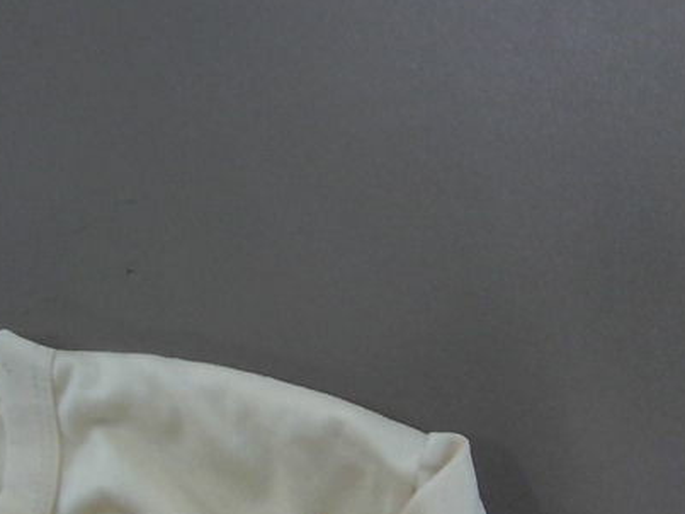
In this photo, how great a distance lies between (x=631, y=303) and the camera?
21.2cm

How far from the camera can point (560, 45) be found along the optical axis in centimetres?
22.3

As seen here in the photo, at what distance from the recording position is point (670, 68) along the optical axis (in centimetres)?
21.8

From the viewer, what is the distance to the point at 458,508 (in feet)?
0.655

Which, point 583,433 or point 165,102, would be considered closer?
point 583,433

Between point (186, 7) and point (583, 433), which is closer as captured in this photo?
point (583, 433)

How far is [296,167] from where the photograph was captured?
9.16 inches

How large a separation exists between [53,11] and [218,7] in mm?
57

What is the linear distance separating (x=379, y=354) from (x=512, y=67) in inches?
3.52

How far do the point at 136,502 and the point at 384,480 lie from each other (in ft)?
0.248

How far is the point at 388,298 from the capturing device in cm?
22.4

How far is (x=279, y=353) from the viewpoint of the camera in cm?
22.8

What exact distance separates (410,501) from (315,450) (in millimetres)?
28

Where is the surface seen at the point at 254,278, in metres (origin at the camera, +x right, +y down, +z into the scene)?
(-0.026, 0.006, 0.231)

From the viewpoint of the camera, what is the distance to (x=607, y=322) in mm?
213

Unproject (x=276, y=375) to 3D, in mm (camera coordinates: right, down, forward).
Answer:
(-19, 34, 227)

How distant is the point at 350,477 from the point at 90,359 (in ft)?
0.286

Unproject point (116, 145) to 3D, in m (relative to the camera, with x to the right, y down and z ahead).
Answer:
(-0.071, -0.035, 0.244)

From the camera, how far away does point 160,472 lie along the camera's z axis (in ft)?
0.740

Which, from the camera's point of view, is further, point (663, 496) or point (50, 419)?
point (50, 419)
